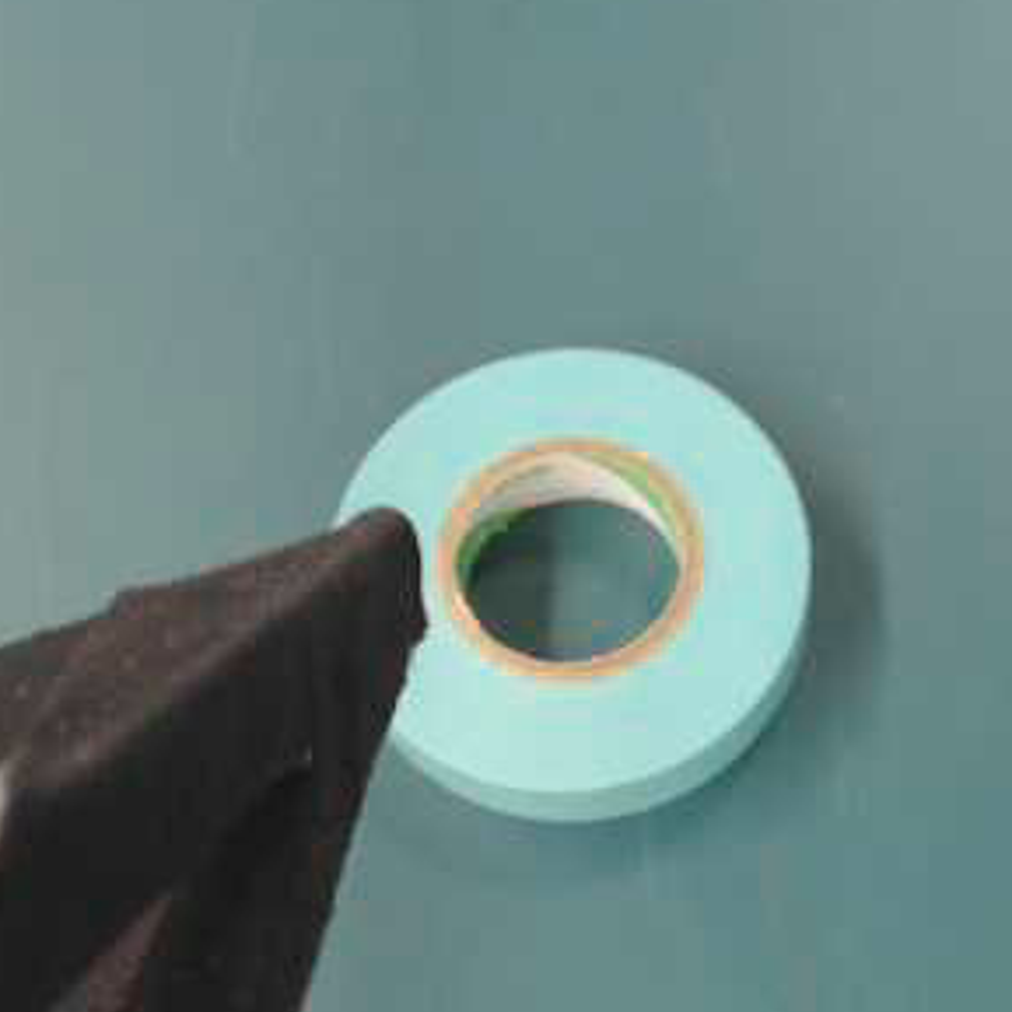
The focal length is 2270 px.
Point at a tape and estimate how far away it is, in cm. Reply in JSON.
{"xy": [607, 733], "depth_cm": 24.4}
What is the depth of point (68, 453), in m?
0.271
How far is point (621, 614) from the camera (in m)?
0.262
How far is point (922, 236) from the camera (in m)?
0.284
